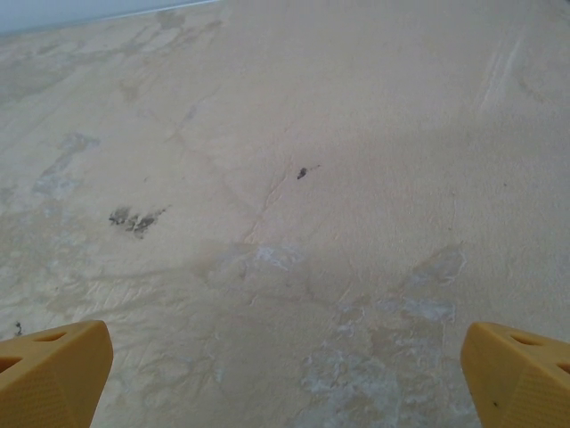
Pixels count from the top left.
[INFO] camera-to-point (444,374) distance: 0.132m
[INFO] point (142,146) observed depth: 0.235m
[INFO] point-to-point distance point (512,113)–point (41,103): 0.344m
